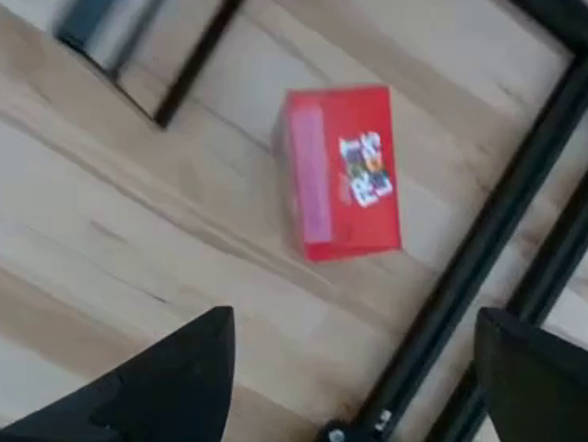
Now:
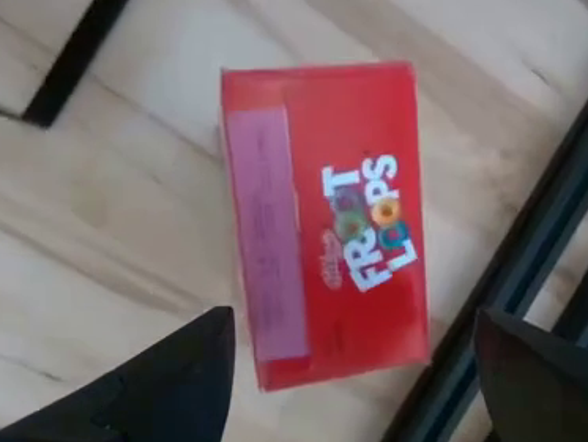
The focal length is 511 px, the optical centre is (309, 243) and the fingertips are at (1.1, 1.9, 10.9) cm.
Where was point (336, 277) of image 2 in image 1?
[348, 198]
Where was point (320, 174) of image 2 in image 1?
[339, 143]
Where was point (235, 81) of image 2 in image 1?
[294, 96]
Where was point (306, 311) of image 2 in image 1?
[331, 216]
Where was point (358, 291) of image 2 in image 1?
[359, 206]
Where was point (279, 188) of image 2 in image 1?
[317, 152]
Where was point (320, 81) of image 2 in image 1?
[339, 95]
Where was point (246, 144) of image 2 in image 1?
[300, 129]
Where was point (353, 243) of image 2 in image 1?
[357, 180]
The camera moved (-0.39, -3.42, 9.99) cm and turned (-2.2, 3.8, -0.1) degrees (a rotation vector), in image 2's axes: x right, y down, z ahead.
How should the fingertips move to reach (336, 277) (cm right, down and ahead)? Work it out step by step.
In image 1: (348, 198)
Lens distortion: small
Corrected for the turn = (348, 198) rotated by (2.2, -3.8, 0.1) degrees = (314, 178)
Shift in y = 178 - 277 = -99 px
Pixels from centre = 178 - 243 = -65 px
Depth = (focal length × move down - pixels from centre × move ahead) / shift = (511 × (-3.42) - (-65) × 9.99) / (-99) = (-1747.62 - (-649.35)) / (-99) = -1098.27 / (-99) = 11.1 cm
Right of the camera = (x - centre x) × depth / focal length = (336 - 309) × 11.1 / 511 = 0.6 cm
Down from the camera = (y - centre y) × depth / focal length = (277 - 243) × 11.1 / 511 = 0.7 cm
Offset = (right, down, depth) - fingertips = (0.6, 0.7, 11.1) - (1.1, 1.9, 10.9) = (-0.5, -1.2, 0.2) cm
Between the fingers? maybe
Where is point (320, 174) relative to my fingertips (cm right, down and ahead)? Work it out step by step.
In image 1: (339, 143)
Lens distortion: small
Corrected for the turn = (339, 143) rotated by (2.2, -3.8, 0.1) degrees = (305, 123)
Shift in y = 123 - 174 = -51 px
Pixels from centre = 123 - 243 = -120 px
Depth = (focal length × move down - pixels from centre × move ahead) / shift = (511 × (-3.42) - (-120) × 9.99) / (-51) = (-1747.62 - (-1198.8)) / (-51) = -548.82 / (-51) = 10.8 cm
Right of the camera = (x - centre x) × depth / focal length = (320 - 309) × 10.8 / 511 = 0.2 cm
Down from the camera = (y - centre y) × depth / focal length = (174 - 243) × 10.8 / 511 = -1.5 cm
Offset = (right, down, depth) - fingertips = (0.2, -1.5, 10.8) - (1.1, 1.9, 10.9) = (-0.9, -3.4, -0.1) cm
Between the fingers? no
